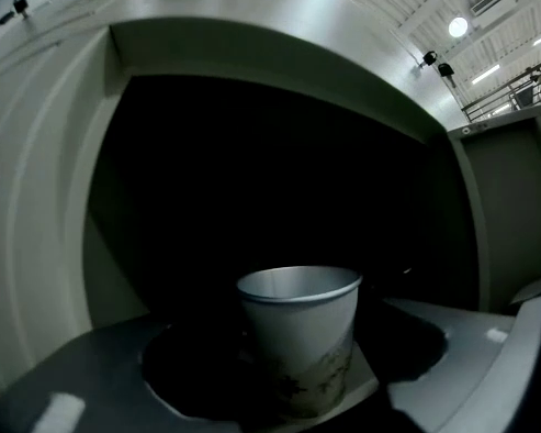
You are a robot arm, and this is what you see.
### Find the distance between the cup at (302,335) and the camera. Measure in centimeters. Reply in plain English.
Approximately 7.6cm.

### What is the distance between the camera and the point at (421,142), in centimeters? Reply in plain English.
10.7cm.

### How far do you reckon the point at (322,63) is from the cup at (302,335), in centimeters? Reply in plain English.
Roughly 14.2cm in a straight line.

